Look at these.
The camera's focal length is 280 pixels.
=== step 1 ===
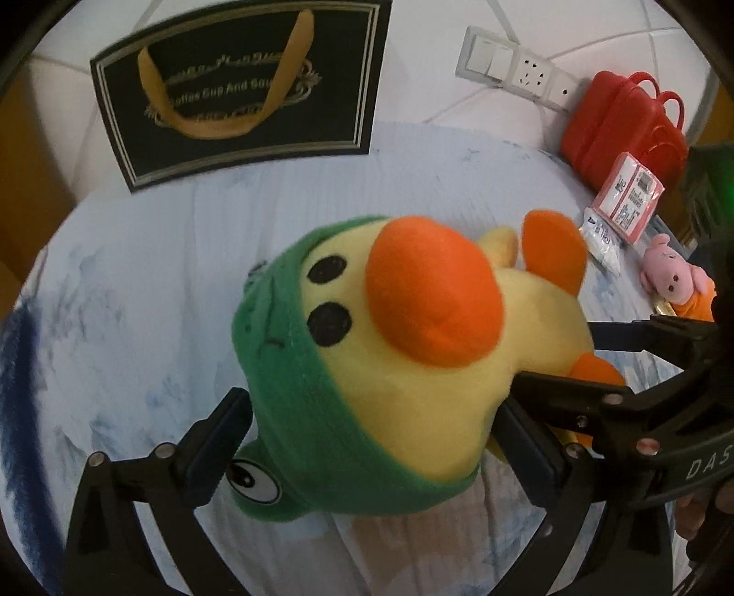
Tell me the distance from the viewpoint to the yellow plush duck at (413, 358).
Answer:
0.079 metres
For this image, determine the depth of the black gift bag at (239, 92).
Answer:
0.169 metres
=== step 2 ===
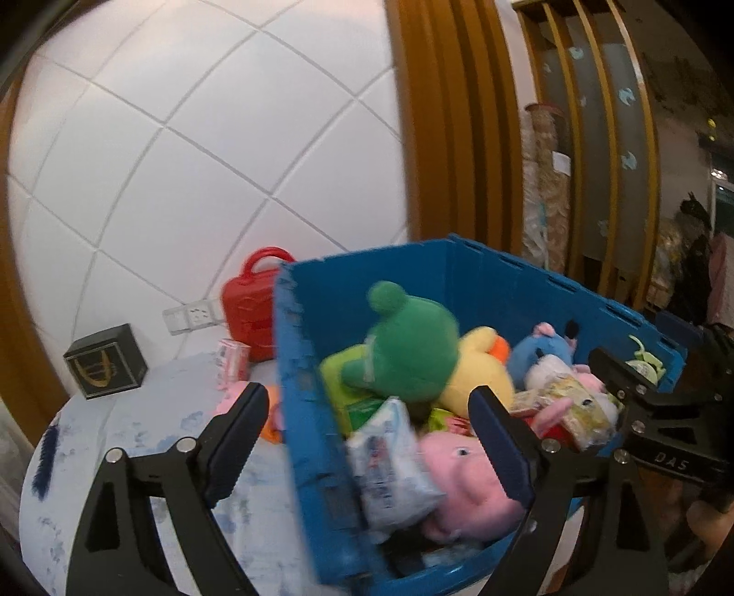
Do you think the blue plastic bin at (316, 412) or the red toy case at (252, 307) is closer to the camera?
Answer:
The blue plastic bin
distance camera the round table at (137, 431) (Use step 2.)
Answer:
0.489 metres
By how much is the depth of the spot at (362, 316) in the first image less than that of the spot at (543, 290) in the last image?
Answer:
0.307 metres
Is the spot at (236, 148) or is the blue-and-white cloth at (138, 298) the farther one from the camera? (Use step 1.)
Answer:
The spot at (236, 148)
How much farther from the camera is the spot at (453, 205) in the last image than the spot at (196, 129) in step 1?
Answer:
0.663 metres
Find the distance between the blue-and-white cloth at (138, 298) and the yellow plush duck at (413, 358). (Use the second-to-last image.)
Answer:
0.195 metres
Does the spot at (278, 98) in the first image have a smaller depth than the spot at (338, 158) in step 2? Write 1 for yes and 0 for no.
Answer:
1
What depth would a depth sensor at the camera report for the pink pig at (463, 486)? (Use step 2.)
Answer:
0.164 metres
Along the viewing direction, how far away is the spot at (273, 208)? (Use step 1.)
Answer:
0.211 metres
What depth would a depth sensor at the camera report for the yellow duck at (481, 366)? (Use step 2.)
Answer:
0.272 metres
